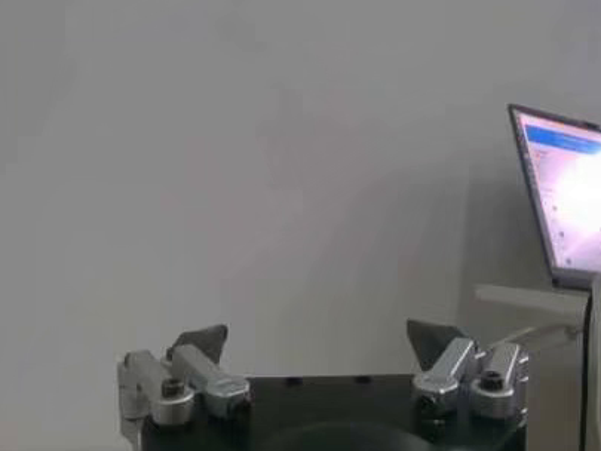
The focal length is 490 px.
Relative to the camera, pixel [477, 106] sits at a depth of 732 mm.
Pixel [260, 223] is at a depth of 613 mm.
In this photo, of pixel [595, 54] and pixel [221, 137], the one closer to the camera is pixel [221, 137].
